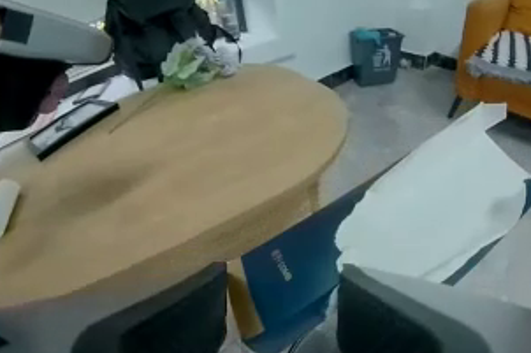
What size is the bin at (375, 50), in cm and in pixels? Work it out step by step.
Real size: about 30.6 cm
Opposite edges: (376, 28), (376, 85)
Size in pixels = 85 - 28 = 57 px
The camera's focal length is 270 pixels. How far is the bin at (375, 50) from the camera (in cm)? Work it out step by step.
Depth = focal length * real size / size in pixels = 270 * 30.6 / 57 = 144.9 cm
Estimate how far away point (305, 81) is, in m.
0.512
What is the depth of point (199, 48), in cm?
52.5
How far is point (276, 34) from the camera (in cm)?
108.9
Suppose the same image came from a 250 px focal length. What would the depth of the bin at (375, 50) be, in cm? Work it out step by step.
Depth = focal length * real size / size in pixels = 250 * 30.6 / 57 = 134.2 cm
